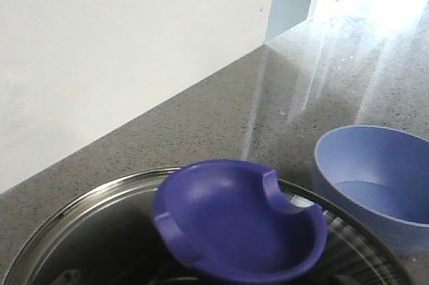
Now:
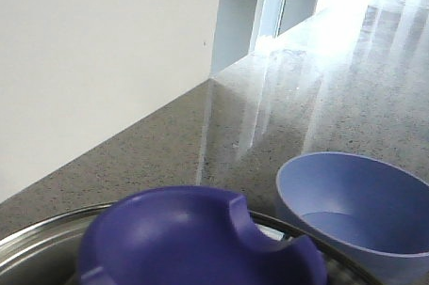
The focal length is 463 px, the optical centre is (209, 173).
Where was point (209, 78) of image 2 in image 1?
[264, 44]
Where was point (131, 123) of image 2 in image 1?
[186, 87]
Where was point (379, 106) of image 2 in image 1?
out of view
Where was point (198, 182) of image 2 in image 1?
[245, 146]
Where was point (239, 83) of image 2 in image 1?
[293, 50]
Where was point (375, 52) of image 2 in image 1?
out of view
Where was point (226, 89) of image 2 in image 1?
[279, 56]
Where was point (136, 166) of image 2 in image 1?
[188, 127]
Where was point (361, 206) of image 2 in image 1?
[396, 178]
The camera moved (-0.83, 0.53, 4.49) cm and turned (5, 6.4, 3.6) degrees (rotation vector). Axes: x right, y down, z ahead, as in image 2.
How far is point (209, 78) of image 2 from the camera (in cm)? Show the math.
In image 1: (264, 44)
Lens distortion: small
Corrected for the turn = (264, 44) rotated by (-5, -6.4, -3.6) degrees = (205, 86)
Parallax in y = 86 − 78 = 8 px, too small to triangulate
Estimated depth ≈ 72.9 cm
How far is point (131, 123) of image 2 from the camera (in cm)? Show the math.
In image 1: (186, 87)
Lens distortion: small
Corrected for the turn = (186, 87) rotated by (-5, -6.4, -3.6) degrees = (130, 131)
Parallax in y = 131 − 123 = 8 px, too small to triangulate
Estimated depth ≈ 57.2 cm
